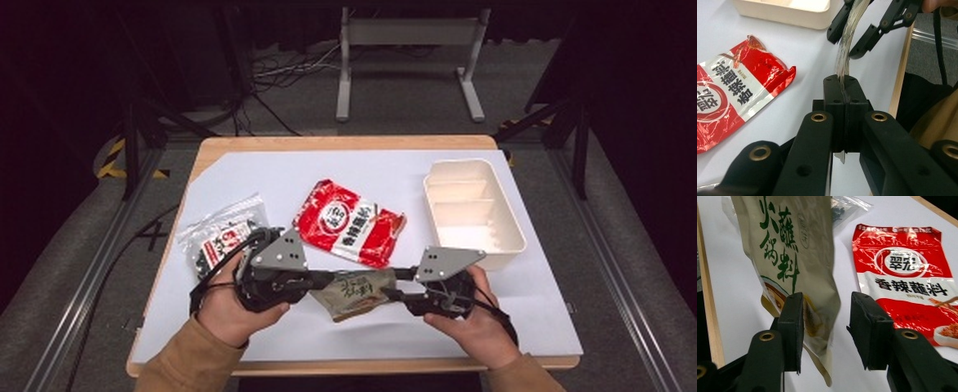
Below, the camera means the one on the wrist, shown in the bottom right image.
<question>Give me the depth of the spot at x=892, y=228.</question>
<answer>32.9 cm</answer>
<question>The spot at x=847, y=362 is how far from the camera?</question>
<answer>20.1 cm</answer>
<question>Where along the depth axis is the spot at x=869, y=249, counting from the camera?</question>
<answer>30.9 cm</answer>
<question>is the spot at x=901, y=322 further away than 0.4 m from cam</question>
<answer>no</answer>
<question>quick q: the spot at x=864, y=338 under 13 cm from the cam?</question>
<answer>yes</answer>
